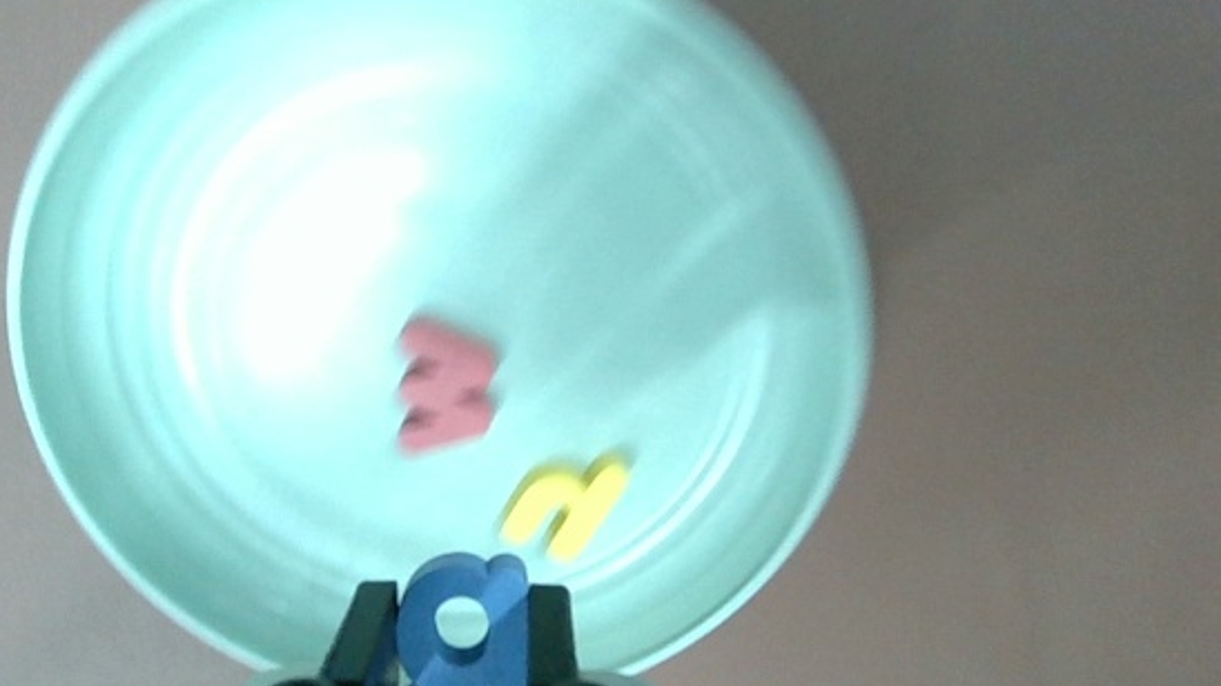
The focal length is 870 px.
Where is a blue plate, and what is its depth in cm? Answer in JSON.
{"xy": [377, 123], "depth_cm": 20.1}
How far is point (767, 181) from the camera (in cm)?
18.8
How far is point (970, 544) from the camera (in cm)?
24.7
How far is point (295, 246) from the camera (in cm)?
21.3
